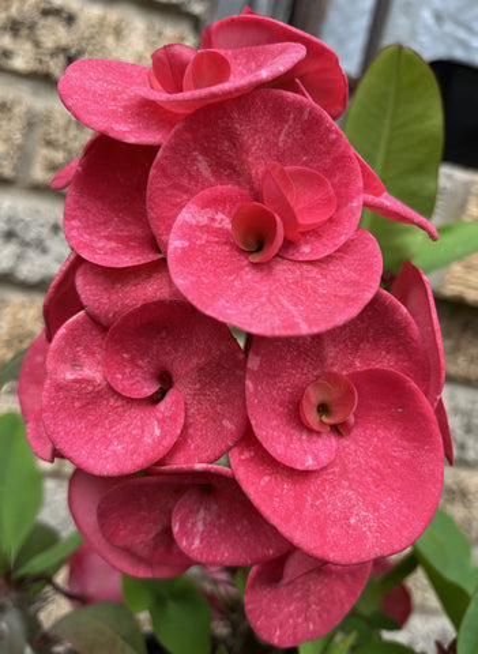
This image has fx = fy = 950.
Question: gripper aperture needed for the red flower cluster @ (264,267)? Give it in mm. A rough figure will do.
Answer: To fit around the red flower cluster @ (264,267), the fingers should spread 89 millimeters.

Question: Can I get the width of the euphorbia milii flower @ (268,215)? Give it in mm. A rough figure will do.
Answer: Edge to edge, the euphorbia milii flower @ (268,215) spans 47 millimeters.

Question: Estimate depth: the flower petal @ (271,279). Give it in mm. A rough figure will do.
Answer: The estimated depth of the flower petal @ (271,279) from the camera is 196 millimeters.

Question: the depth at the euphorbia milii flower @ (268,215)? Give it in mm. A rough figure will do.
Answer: In this image, the depth of the euphorbia milii flower @ (268,215) is roughly 200 millimeters.

